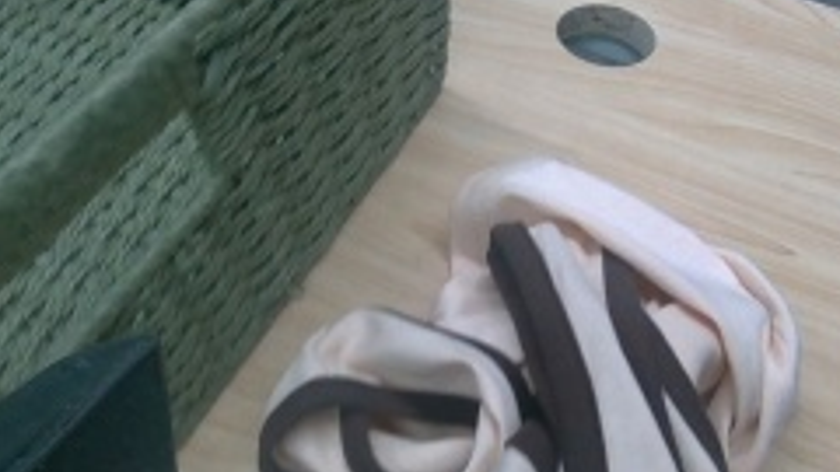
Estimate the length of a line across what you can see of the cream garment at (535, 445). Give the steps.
Actual size ≈ 14.4 cm
Edge pixels: (264, 445), (768, 445)
Size in the image = 768 − 264 = 504 px
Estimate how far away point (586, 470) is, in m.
0.169
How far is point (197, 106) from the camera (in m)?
0.190
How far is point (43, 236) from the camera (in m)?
0.158
